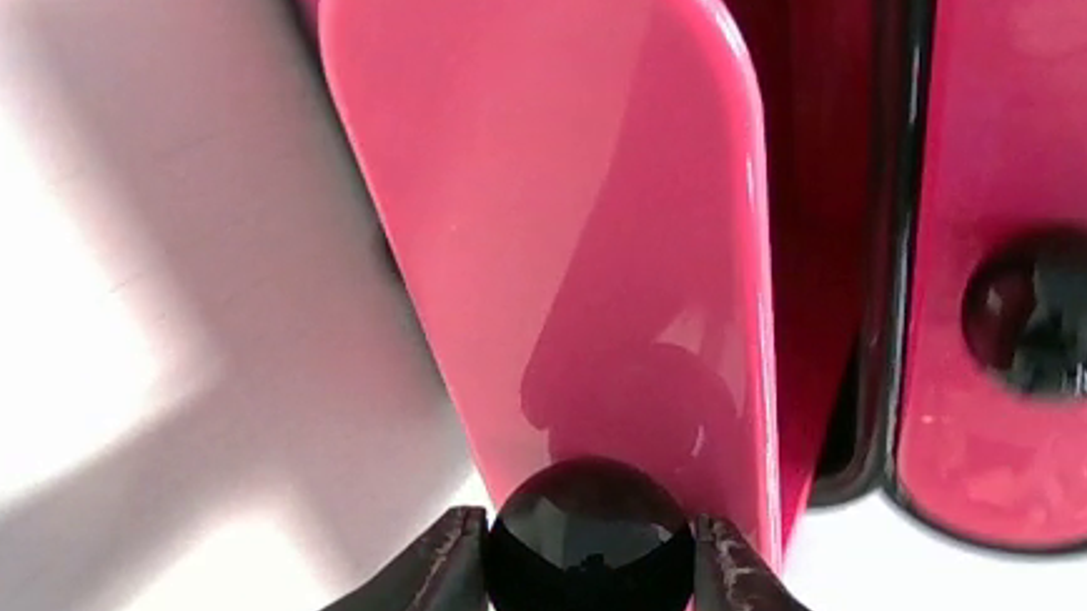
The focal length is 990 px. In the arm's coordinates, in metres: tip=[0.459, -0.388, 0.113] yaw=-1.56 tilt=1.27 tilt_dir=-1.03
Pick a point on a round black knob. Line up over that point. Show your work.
Round black knob: at (587, 549)
Going straight down, the gripper lands at: (140, 452)
Error right in the image ≈ -0.012 m (measured in the arm's xy plane; from this camera angle, the point appears right of the landing spot)
Error up in the image ≈ 0.004 m
Image right, in the arm's axes = (cos(yaw), sin(yaw)) = (cos(-1.56), sin(-1.56)) = (0.011, -1.000)
Image up, in the arm's axes = (-sin(yaw), cos(yaw)) = (1.000, 0.011)
Move = error right * image right + error up * image up = -0.012 * (0.011, -1.000) + 0.004 * (1.000, 0.011) = (0.004, 0.012) m
Target = tip + move = (0.459, -0.388) + (0.004, 0.012) = (0.463, -0.376) m
Distance to move = sqrt(0.004^2 + 0.012^2) = 0.013 m
Lined up before moving (within 0.02 m)? 0.013 < 0.02, so yes
